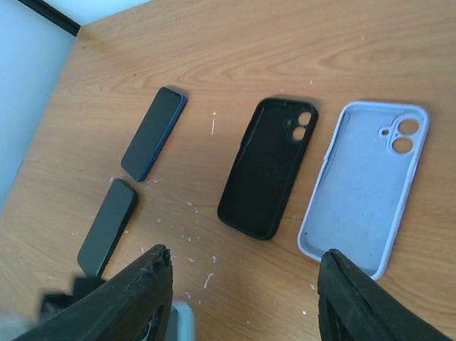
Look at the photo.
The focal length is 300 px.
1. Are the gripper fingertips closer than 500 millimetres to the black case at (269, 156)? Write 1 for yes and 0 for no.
1
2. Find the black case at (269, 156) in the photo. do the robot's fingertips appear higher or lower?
lower
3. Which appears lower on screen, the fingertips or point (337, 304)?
point (337, 304)
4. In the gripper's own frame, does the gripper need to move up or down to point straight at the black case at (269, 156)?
down
